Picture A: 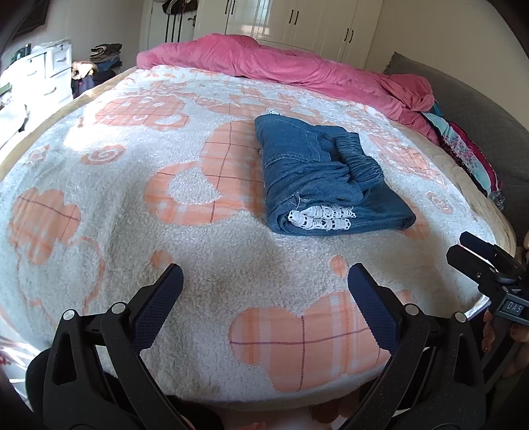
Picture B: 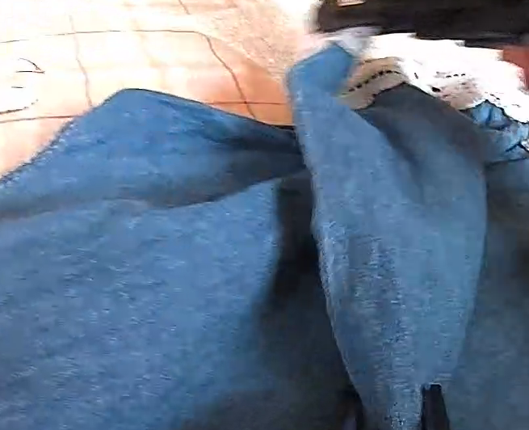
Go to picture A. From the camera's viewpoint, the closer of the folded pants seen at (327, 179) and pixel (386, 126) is the folded pants seen at (327, 179).
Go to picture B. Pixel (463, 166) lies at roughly 17.5 centimetres from the camera.
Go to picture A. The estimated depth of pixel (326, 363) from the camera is 11.8 centimetres.
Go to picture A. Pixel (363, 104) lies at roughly 71.9 centimetres from the camera.
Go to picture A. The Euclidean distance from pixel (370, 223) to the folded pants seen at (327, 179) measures 7.7 centimetres.
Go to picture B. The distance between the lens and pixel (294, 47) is 30.9 centimetres.
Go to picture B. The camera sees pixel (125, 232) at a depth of 13.9 centimetres.
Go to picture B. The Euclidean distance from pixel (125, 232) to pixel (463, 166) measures 12.2 centimetres.
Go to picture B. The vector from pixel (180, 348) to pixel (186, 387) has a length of 1.0 centimetres.
